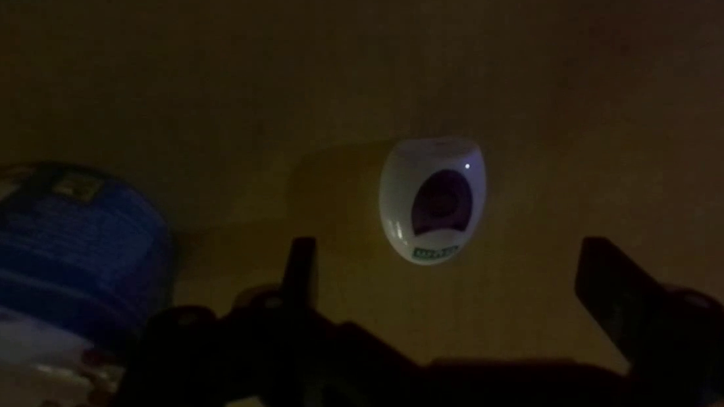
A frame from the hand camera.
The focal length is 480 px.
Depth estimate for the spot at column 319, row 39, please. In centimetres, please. 16.2
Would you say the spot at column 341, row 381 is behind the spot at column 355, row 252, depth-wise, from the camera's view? no
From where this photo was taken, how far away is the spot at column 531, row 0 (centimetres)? 16.7
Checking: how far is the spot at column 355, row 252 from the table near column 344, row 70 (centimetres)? 7.6
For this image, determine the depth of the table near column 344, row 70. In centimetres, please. 16.8
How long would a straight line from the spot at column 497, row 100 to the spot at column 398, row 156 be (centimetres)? 4.3
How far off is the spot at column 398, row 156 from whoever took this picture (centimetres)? 17.7
